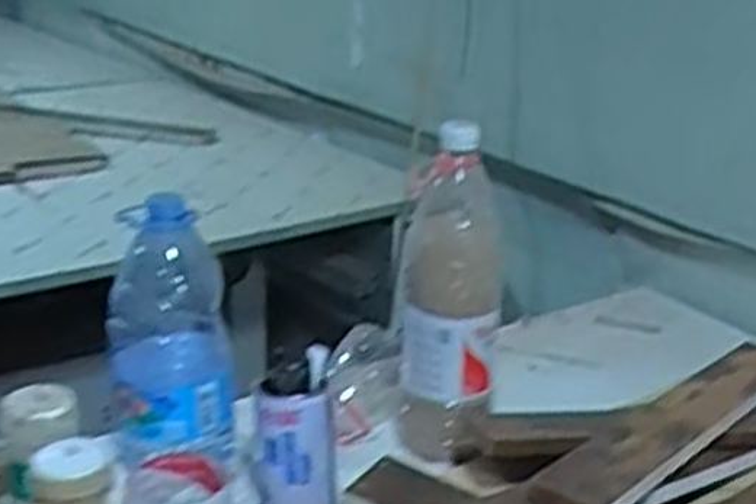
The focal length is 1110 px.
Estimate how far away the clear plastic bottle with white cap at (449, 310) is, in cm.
100.5
